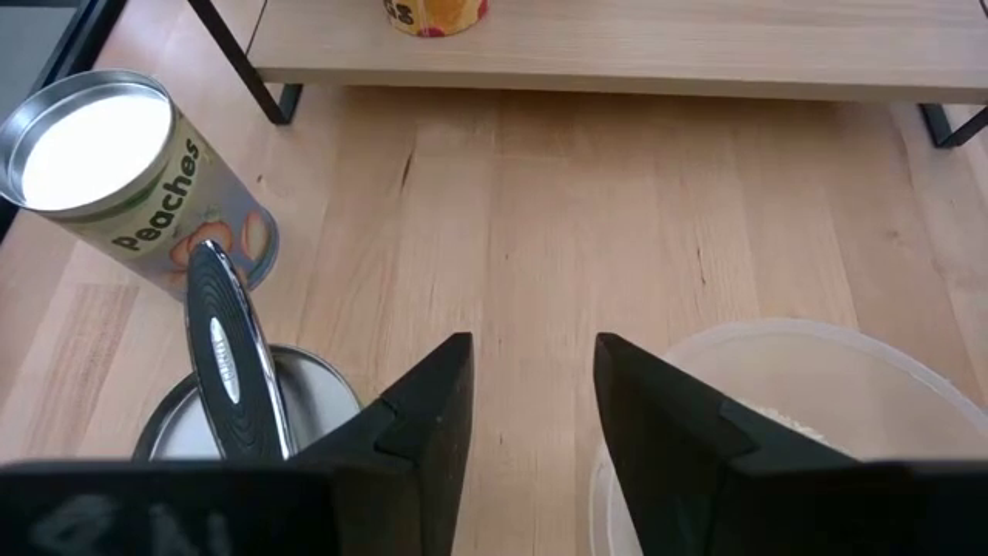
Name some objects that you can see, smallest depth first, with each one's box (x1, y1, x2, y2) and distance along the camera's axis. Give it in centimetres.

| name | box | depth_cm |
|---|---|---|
| metal pot lid | [185, 239, 296, 462] | 13.7 |
| peaches can | [0, 70, 278, 300] | 18.7 |
| clear plastic lid | [590, 320, 988, 556] | 20.3 |
| wooden shelf | [249, 0, 988, 102] | 26.3 |

